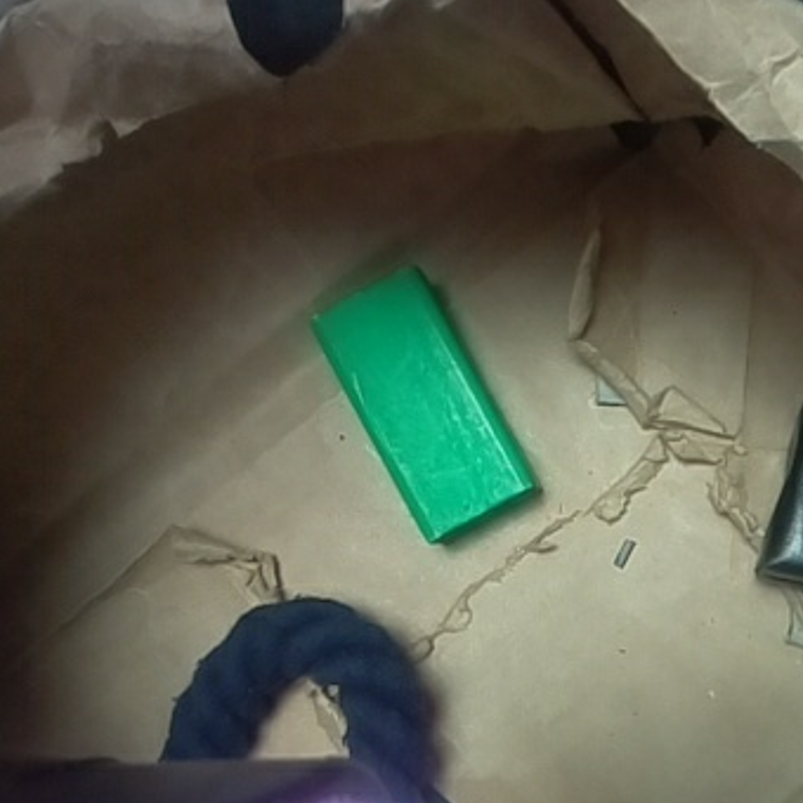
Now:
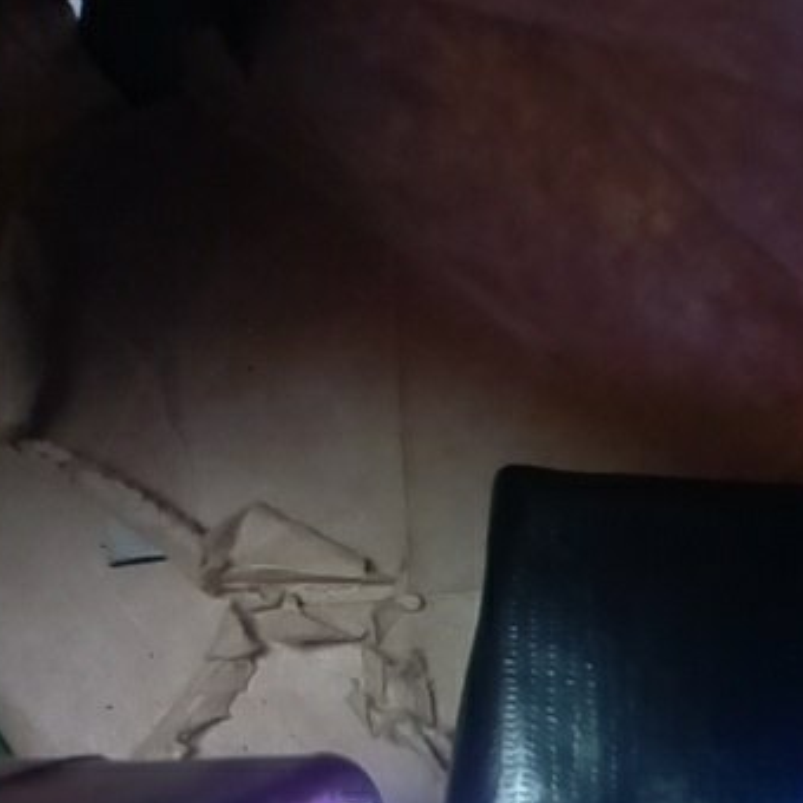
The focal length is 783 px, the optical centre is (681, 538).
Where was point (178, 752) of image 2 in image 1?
[624, 500]
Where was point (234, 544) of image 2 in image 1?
[661, 405]
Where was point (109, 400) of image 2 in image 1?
[604, 318]
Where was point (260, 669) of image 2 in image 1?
[664, 469]
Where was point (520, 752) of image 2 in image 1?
[802, 526]
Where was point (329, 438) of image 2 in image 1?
[710, 357]
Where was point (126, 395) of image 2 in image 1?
[613, 317]
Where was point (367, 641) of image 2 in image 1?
[719, 465]
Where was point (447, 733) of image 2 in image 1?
[755, 514]
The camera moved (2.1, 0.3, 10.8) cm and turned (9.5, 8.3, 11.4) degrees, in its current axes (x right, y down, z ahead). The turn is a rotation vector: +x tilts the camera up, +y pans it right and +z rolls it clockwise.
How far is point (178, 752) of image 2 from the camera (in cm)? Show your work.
In image 1: (624, 500)
Lens distortion: too large to triangulate
Depth ≈ 9.7 cm
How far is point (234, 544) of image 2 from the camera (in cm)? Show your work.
In image 1: (661, 405)
Lens distortion: too large to triangulate
Depth ≈ 10.4 cm
